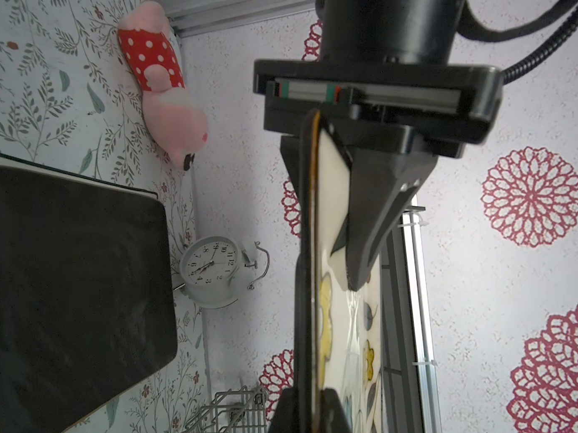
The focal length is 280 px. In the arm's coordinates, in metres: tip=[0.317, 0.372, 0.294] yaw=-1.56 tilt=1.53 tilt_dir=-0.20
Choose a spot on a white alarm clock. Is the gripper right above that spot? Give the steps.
White alarm clock: pixel (211, 269)
Where the gripper would land: left of the image
Offset right in the image ≈ 0.189 m
Offset up in the image ≈ 0.297 m
Image right, in the arm's axes = (cos(yaw), sin(yaw)) = (cos(-1.56), sin(-1.56)) = (0.011, -1.000)
Image up, in the arm's axes = (-sin(yaw), cos(yaw)) = (1.000, 0.011)
Move = offset right × image right + offset up × image up = 0.189 × (0.011, -1.000) + 0.297 × (1.000, 0.011) = (0.299, -0.186) m
New position = tip + move = (0.317, 0.372) + (0.299, -0.186) = (0.616, 0.186) m
Length of the move = √(0.299² + (-0.186)²) = 0.352 m
Lined up (within 0.02 m)? 0.352 ≥ 0.02, so no
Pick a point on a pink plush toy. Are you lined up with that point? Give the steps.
Pink plush toy: pixel (164, 95)
Where the gripper would land: left of the image
Offset right in the image ≈ -0.042 m, ignoring height (the point only appears right of the landing spot because of the viewpoint)
Offset up in the image ≈ 0.393 m
Image right, in the arm's axes = (cos(yaw), sin(yaw)) = (cos(-1.56), sin(-1.56)) = (0.011, -1.000)
Image up, in the arm's axes = (-sin(yaw), cos(yaw)) = (1.000, 0.011)
Move = offset right × image right + offset up × image up = -0.042 × (0.011, -1.000) + 0.393 × (1.000, 0.011) = (0.393, 0.046) m
New position = tip + move = (0.317, 0.372) + (0.393, 0.046) = (0.710, 0.418) m
Length of the move = √(0.393² + 0.046²) = 0.396 m
Lined up (within 0.02 m)? 0.396 ≥ 0.02, so no
